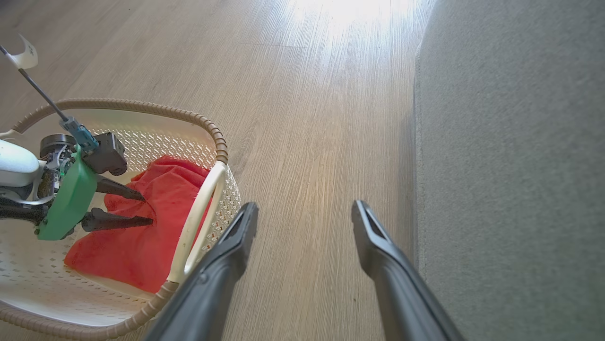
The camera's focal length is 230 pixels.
Length of the straight line joining the spot at (528, 124) and the spot at (464, 58) in metres? Round it. Reply in plain English. Answer: About 0.11m, straight-line.
Between the spot at (253, 314) and the spot at (286, 150), which is at greater depth? Reply in plain English. Answer: Looks like the spot at (286, 150).
need distance the spot at (37, 253) to the spot at (546, 225)
[metres] Round it. Reply in plain English. Answer: About 0.52m apart.
The spot at (253, 314) from the spot at (286, 150), distance in metres? Round it. Reply in plain English. Answer: My estimate is 0.25m.
Let me know the depth of the spot at (528, 124). [metres] Round it. Reply in plain English. Answer: It's about 0.12m away.
the camera and the spot at (37, 253) more than 0.7m apart? Answer: No
